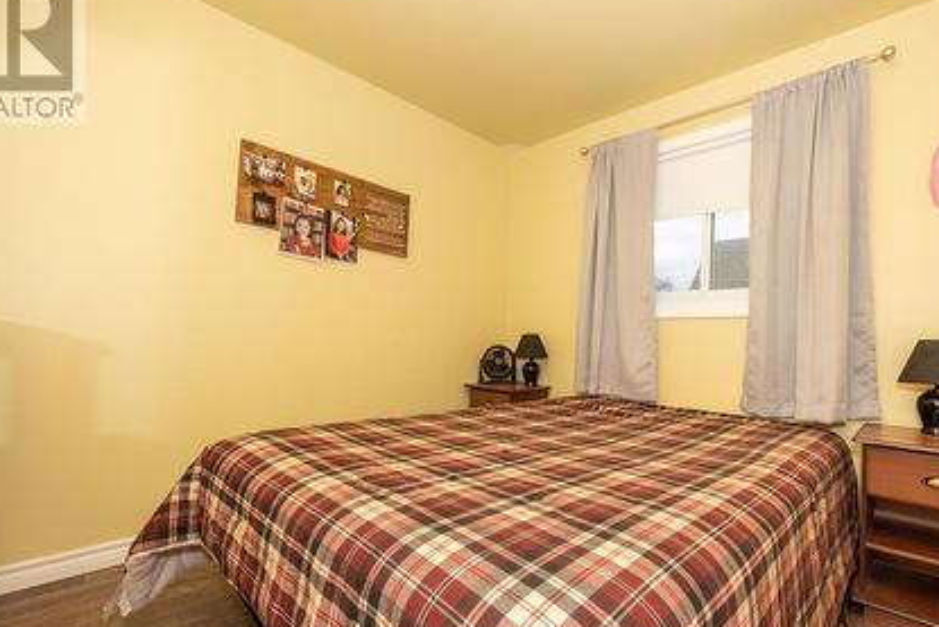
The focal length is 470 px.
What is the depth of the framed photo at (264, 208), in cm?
232.8
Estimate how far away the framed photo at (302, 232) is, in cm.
247.1
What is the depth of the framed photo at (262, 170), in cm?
233.0
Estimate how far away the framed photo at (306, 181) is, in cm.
247.1
